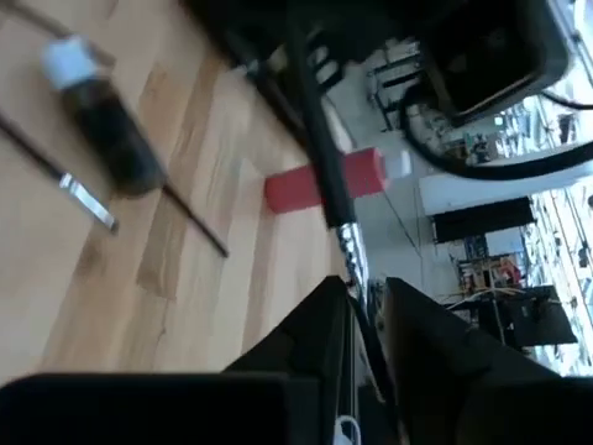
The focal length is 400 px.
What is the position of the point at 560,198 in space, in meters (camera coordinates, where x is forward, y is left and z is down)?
(4.354, -3.010, -0.275)

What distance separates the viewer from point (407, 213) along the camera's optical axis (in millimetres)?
4980

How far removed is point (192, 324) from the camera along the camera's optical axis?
0.328m

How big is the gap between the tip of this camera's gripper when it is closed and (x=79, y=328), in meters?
0.206

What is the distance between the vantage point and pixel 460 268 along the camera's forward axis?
4871 mm

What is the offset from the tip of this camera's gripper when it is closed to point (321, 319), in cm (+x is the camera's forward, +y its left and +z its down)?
(-3.0, 1.4, 0.0)

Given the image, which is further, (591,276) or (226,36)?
(591,276)

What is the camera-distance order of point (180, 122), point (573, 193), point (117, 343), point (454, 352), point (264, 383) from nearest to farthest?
point (264, 383)
point (454, 352)
point (117, 343)
point (180, 122)
point (573, 193)

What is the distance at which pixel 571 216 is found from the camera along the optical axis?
4.225 metres

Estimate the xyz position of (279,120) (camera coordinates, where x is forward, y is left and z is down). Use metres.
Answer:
(0.544, 0.022, -0.137)

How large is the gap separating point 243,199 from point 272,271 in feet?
0.286

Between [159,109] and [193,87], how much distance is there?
59mm

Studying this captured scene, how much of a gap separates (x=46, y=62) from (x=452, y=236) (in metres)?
5.499

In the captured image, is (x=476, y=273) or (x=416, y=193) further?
(x=416, y=193)

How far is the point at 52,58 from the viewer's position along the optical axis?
24.2cm

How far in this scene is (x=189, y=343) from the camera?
0.323 metres

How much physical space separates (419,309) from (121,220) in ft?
0.830

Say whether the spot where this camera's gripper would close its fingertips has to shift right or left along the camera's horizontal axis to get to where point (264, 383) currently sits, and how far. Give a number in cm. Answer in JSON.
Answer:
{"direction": "left", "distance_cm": 2.1}

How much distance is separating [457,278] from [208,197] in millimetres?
4987

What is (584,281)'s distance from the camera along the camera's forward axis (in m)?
3.951

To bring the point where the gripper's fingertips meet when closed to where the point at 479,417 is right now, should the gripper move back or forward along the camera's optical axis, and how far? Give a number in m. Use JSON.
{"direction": "back", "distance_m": 0.055}

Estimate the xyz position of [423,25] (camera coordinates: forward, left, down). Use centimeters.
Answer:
(16.8, -5.4, -8.4)

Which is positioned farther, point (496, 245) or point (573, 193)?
point (496, 245)

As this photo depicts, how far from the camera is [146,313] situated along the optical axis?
291 millimetres

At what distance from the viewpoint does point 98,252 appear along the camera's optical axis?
0.875 feet

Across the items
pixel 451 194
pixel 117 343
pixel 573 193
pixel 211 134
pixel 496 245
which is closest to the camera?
pixel 117 343

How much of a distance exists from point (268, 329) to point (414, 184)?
17.762 ft
